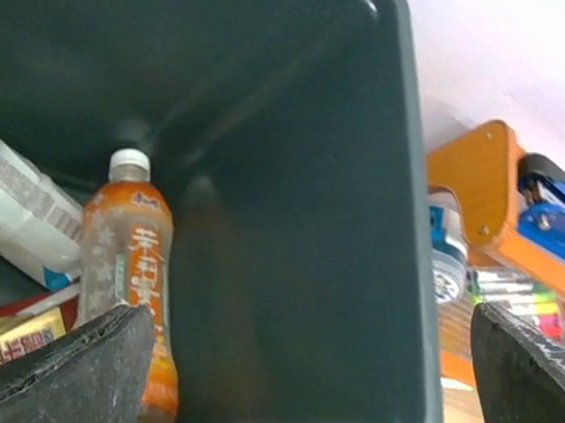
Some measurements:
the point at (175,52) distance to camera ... 39 cm.
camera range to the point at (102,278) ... 41 cm.
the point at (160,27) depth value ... 37 cm.
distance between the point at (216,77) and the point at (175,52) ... 3 cm.
